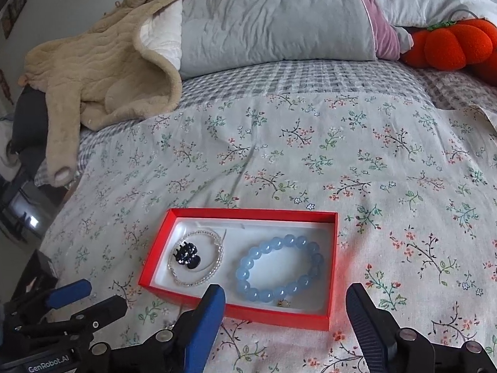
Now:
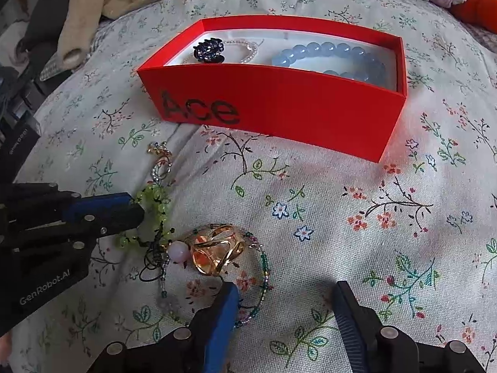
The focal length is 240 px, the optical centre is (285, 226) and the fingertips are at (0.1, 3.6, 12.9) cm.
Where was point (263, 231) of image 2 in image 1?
out of view
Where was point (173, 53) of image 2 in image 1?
[158, 254]
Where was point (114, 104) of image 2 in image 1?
[122, 274]
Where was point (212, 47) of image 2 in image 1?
[188, 253]
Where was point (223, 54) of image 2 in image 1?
[197, 253]
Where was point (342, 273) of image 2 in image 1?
out of view
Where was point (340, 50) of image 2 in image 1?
[286, 241]
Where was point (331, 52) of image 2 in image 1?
[280, 246]
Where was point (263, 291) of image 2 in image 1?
out of view
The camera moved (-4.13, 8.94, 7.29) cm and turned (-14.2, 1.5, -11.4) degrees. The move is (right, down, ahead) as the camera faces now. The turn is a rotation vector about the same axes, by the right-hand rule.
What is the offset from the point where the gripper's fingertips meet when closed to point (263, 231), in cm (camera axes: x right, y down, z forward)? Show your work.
In image 1: out of view, so can't triangulate
Estimated depth ~ 13.0 cm
Right of the camera = (x - centre x) * depth / focal length = (263 - 285) * 13.0 / 240 = -1.2 cm
Down from the camera = (y - centre y) * depth / focal length = (231 - 226) * 13.0 / 240 = 0.3 cm
From the fingertips = (right, down, depth) - fingertips = (-1.2, 0.3, 13.0) - (0.1, 3.6, 12.9) = (-1.3, -3.3, 0.1) cm
Between the fingers? no
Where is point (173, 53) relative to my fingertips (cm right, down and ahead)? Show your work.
In image 1: (158, 254)
Lens distortion: too large to triangulate
Estimated depth ~ 14.3 cm
Right of the camera ~ -9.3 cm
Down from the camera ~ -14.3 cm
From the fingertips = (right, down, depth) - fingertips = (-9.3, -14.3, 14.3) - (0.1, 3.6, 12.9) = (-9.4, -17.9, 1.4) cm
Between the fingers? no
